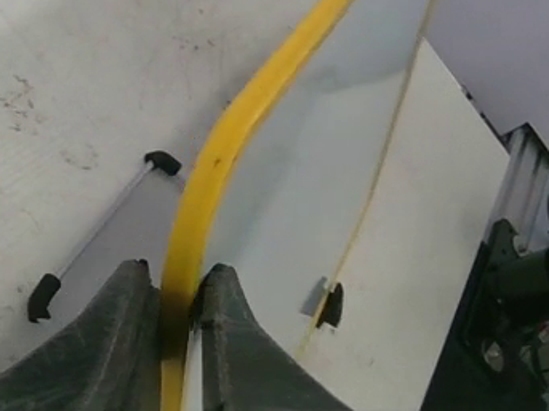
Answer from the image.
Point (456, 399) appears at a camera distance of 0.575m.
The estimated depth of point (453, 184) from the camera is 0.722m.
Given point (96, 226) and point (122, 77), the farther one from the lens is point (122, 77).
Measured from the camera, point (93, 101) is 0.430m away.
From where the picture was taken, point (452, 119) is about 0.780m away.
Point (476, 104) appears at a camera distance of 0.896m.
